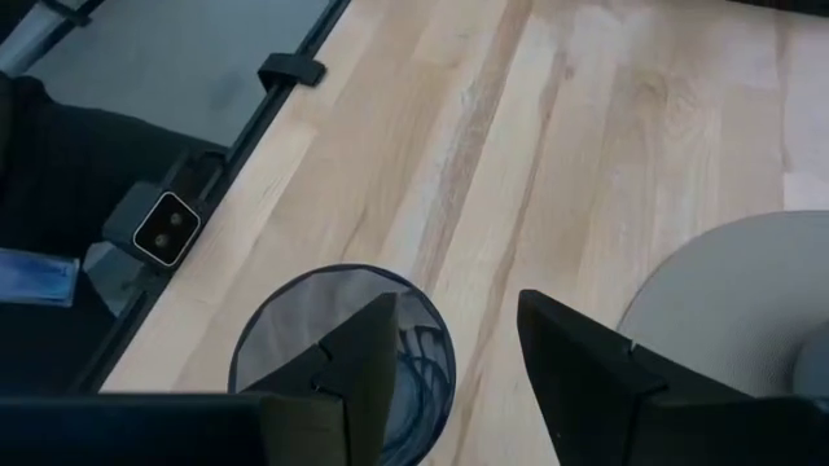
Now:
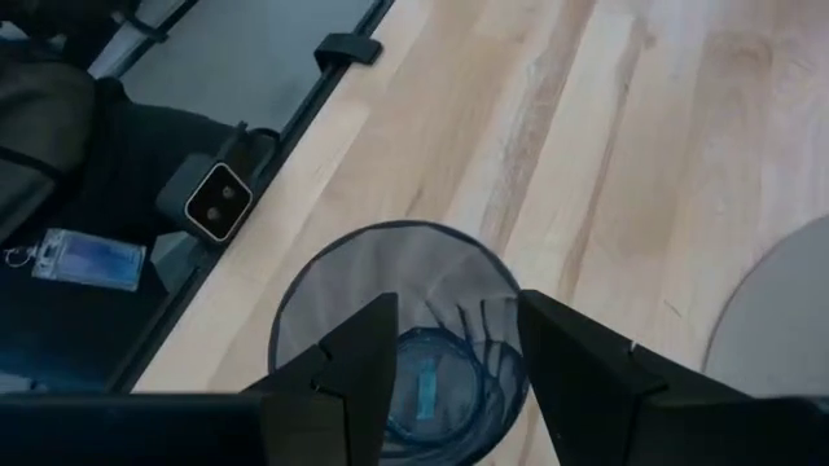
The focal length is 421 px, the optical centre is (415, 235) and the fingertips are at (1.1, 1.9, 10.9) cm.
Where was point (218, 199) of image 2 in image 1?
[166, 226]
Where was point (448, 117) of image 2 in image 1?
[390, 141]
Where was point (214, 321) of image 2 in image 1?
[166, 344]
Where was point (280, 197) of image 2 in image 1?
[228, 219]
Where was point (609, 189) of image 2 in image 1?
[532, 211]
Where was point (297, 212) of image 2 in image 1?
[245, 235]
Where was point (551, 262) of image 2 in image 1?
[481, 278]
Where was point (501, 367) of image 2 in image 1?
[434, 382]
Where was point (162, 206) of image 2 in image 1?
[109, 235]
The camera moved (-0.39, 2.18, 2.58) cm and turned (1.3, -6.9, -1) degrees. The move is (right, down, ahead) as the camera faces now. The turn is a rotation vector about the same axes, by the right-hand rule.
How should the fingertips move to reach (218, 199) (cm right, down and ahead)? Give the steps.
Same point in image 1: (166, 226)
Lens distortion: small
Without the rotation = (166, 226) rotated by (-1.3, 6.9, 1) degrees = (230, 232)
Disparity in y = 232 − 199 = 33 px
Pixels from centre = 232 − 235 = -3 px
Depth = (focal length × move down − pixels from centre × move ahead) ÷ disparity = (421 × 2.18 − (-3) × 2.58) ÷ 33 = (917.78 − (-7.74)) ÷ 33 = 925.52 ÷ 33 = 28.0 cm
Right of the camera ≈ -13.3 cm
Down from the camera ≈ -2.4 cm
From the fingertips = (right, down, depth) − fingertips = (-13.3, -2.4, 28.0) − (1.1, 1.9, 10.9) = (-14.4, -4.3, 17.1) cm
Between the fingers? no
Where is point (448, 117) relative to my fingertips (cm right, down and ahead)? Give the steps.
Same point in image 1: (390, 141)
Lens distortion: small
Without the rotation = (390, 141) rotated by (-1.3, 6.9, 1) degrees = (442, 151)
Disparity in y = 151 − 117 = 34 px
Pixels from centre = 151 − 235 = -84 px
Depth = (focal length × move down − pixels from centre × move ahead) ÷ disparity = (421 × 2.18 − (-84) × 2.58) ÷ 34 = (917.78 − (-216.72)) ÷ 34 = 1134.5 ÷ 34 = 33.4 cm
Right of the camera = (x − centre x) × depth ÷ focal length = (448 − 415) × 33.4 ÷ 421 = 2.6 cm
Down from the camera = (y − centre y) × depth ÷ focal length = (117 − 235) × 33.4 ÷ 421 = -9.4 cm
From the fingertips = (right, down, depth) − fingertips = (2.6, -9.4, 33.4) − (1.1, 1.9, 10.9) = (1.5, -11.3, 22.5) cm
Between the fingers? no
